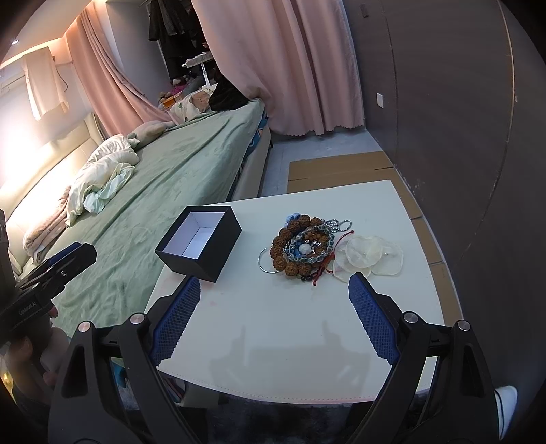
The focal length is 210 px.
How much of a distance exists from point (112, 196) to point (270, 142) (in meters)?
1.330

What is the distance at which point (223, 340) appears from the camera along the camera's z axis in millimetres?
232

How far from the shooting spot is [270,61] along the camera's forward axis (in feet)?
4.103

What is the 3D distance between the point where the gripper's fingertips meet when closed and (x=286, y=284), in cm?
15.8

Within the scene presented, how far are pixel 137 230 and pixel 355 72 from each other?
1685 mm

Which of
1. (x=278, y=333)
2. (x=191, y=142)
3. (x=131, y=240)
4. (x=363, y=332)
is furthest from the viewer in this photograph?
(x=191, y=142)

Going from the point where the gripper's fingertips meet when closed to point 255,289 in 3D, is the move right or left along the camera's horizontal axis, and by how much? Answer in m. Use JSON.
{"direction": "left", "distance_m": 0.027}

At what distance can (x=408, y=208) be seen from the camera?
858mm

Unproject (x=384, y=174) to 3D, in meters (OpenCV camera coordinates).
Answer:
(0.649, -0.256, 1.086)

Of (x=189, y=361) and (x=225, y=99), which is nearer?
(x=189, y=361)

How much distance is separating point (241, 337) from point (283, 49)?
1.662 metres

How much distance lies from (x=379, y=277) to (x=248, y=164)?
874 mm

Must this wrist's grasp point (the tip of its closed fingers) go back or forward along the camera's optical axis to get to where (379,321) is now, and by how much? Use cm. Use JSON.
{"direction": "back", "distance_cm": 5.7}

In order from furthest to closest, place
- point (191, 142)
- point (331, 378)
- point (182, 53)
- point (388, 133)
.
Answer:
point (182, 53), point (388, 133), point (191, 142), point (331, 378)

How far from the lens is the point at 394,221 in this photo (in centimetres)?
29.5

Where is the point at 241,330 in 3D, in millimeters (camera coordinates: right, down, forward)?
(-41, 143, 239)

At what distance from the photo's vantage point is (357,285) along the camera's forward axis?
3.93 inches

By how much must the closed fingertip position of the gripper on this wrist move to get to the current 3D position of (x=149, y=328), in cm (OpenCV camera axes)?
(-5.0, 0.6, -6.6)

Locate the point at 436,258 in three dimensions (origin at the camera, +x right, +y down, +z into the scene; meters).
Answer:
(0.645, 0.157, 0.633)

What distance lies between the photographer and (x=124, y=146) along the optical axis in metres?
1.205

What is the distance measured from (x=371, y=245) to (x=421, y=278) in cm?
8.6

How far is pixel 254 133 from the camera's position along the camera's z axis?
3.698 feet

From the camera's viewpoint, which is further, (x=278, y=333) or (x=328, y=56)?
(x=328, y=56)

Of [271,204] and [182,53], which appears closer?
[271,204]

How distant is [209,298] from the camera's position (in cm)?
28.7

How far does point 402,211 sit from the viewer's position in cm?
30.2

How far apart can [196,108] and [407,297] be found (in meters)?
1.979
